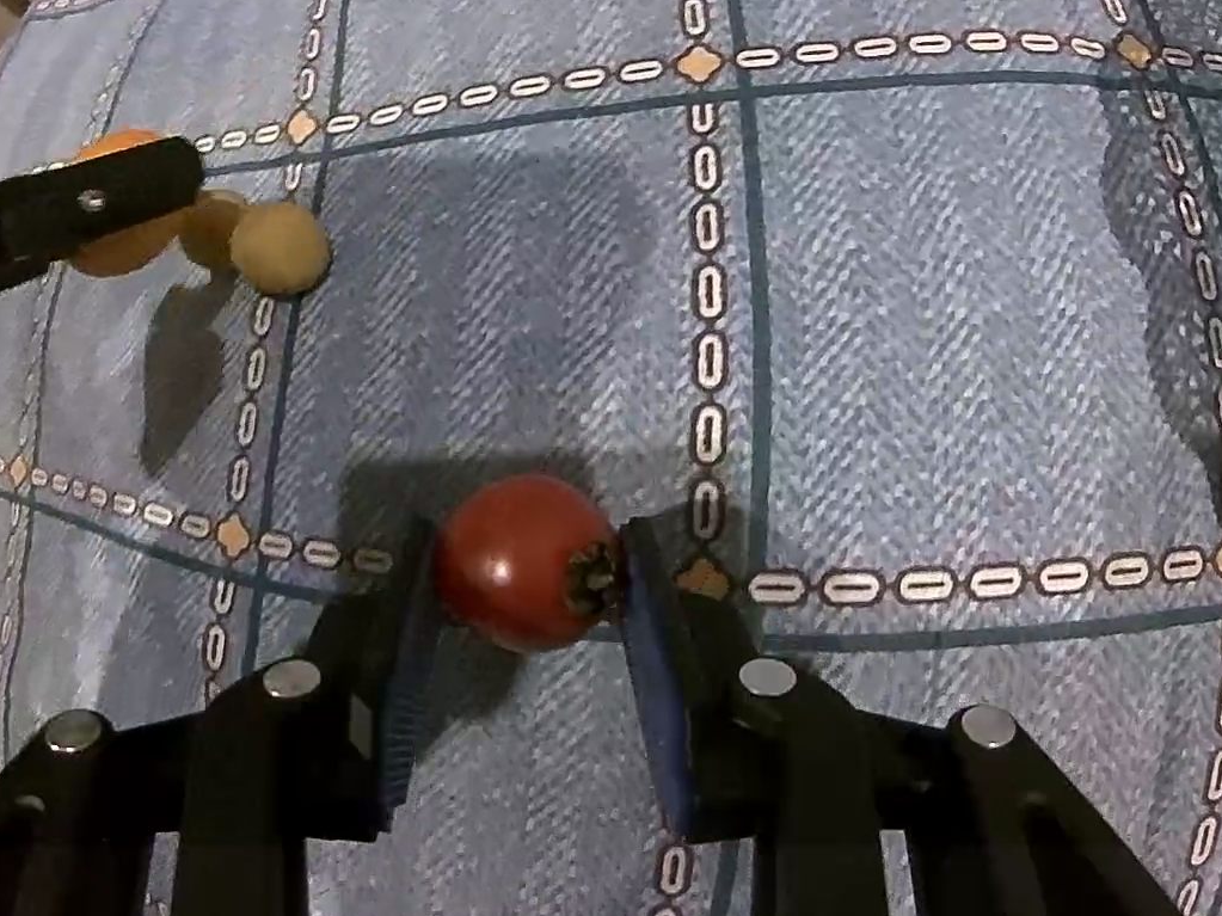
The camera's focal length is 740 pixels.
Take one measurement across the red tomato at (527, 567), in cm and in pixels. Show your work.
Real size ≈ 2.9 cm
Endpoints: (525, 473), (530, 651)
Size in pixels = √((530 - 525)² + (651 - 473)²) = 178 px
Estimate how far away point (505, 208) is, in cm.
18.8
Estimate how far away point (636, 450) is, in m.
0.158
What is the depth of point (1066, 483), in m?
0.120
